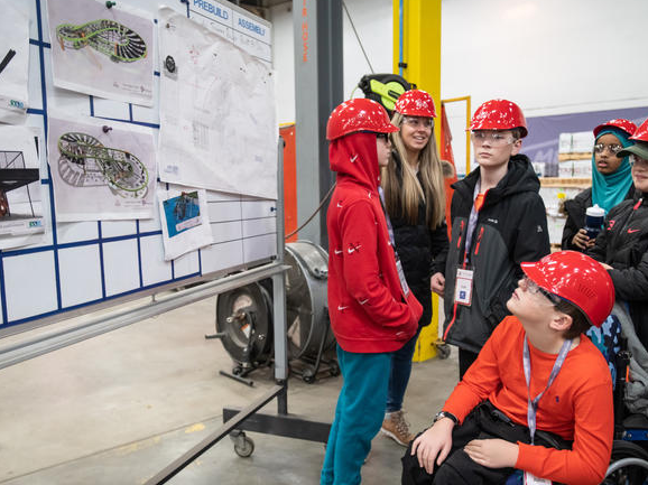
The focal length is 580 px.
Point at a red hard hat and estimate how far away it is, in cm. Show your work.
Pixel: (575, 282)
Endpoints: (522, 262), (613, 305)
Apparent size = sqrt((613 - 522)**2 + (305 - 262)**2) = 101 px
True size ~ 26.5 cm
Depth = focal length * true size / apparent size = 580 * 26.5 / 101 = 152.2 cm
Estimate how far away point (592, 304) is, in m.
1.509
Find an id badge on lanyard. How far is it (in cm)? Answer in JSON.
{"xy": [533, 482], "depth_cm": 148.5}
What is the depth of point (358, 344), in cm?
193.7
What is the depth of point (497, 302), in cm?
198.3
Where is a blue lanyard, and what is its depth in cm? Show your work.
Pixel: (551, 380)
Endpoints: (529, 440), (566, 339)
Apparent size = sqrt((566 - 529)**2 + (440 - 339)**2) = 108 px
True size ~ 30.1 cm
Depth = focal length * true size / apparent size = 580 * 30.1 / 108 = 161.6 cm
